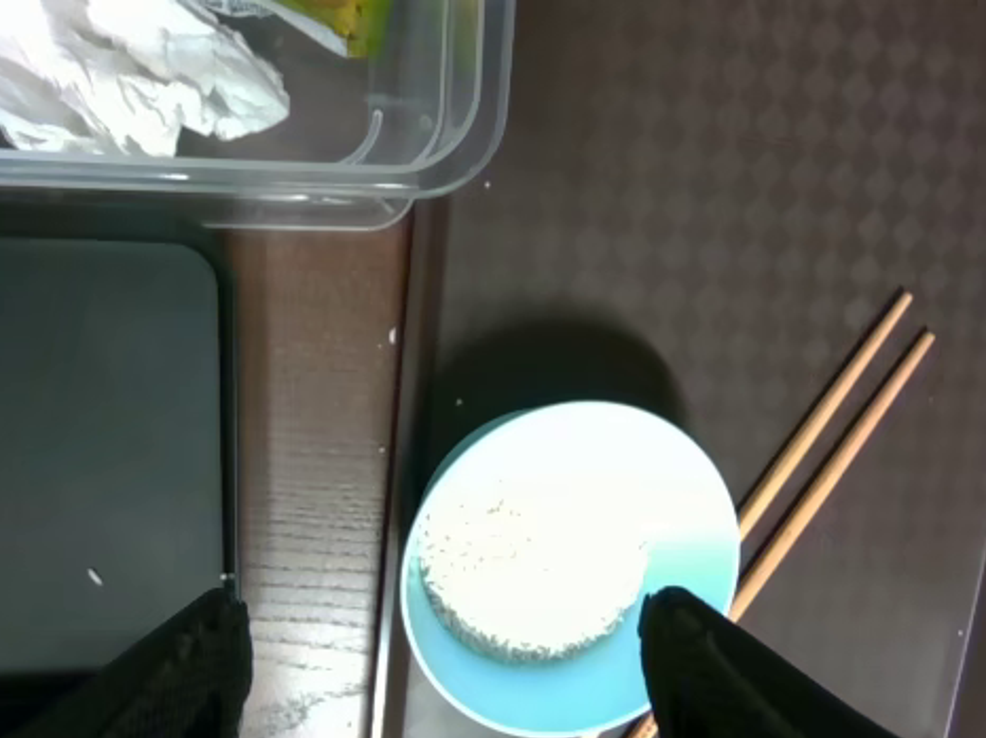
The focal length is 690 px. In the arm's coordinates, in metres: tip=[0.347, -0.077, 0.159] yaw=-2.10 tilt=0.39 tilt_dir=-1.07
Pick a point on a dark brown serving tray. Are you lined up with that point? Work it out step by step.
Dark brown serving tray: pixel (777, 159)
Spot straight below the gripper: (347, 415)
Gap right in the image ~ 0.169 m
Gap up in the image ~ 0.099 m
Image right, in the arm's axes = (cos(yaw), sin(yaw)) = (cos(-2.10), sin(-2.10)) = (-0.505, -0.863)
Image up, in the arm's axes = (-sin(yaw), cos(yaw)) = (0.863, -0.505)
Move = gap right * image right + gap up * image up = 0.169 * (-0.505, -0.863) + 0.099 * (0.863, -0.505) = (0.000, -0.196) m
Target = tip + move = (0.347, -0.077) + (0.000, -0.196) = (0.347, -0.273) m
Length of the move = sqrt(0.000**2 + (-0.196)**2) = 0.196 m
Lined up (within 0.02 m)? 0.196 >= 0.02, so no
